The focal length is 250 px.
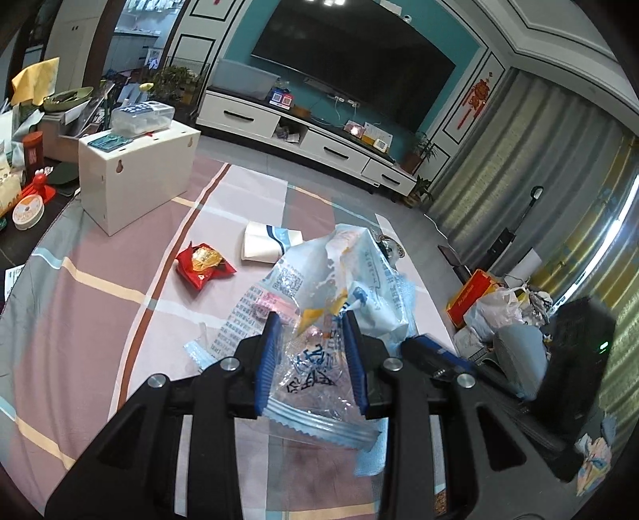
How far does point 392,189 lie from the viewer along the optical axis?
7.374 ft

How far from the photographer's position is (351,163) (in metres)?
1.975

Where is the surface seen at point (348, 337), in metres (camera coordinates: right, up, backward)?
(0.015, -0.032, -0.095)

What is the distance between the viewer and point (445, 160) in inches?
92.83

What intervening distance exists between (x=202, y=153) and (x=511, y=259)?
101.93 inches

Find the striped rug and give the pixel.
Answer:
(100, 312)

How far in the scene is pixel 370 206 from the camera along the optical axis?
199.8cm

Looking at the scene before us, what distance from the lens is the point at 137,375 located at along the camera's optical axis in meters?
0.170

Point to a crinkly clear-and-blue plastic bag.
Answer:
[340,288]

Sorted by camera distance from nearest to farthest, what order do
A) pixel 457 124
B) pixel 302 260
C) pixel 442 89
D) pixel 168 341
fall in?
pixel 302 260, pixel 168 341, pixel 442 89, pixel 457 124

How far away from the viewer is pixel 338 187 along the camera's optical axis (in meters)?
1.956

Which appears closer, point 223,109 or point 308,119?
point 223,109

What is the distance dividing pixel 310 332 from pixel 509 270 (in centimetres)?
229.1

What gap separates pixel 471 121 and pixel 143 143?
3019mm

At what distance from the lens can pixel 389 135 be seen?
208.0 cm

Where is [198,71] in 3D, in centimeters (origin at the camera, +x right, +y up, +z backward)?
(-91.6, 151.7, -141.0)

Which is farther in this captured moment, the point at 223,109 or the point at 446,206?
the point at 446,206

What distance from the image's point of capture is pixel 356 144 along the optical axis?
1.865 meters

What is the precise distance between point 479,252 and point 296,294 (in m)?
2.535
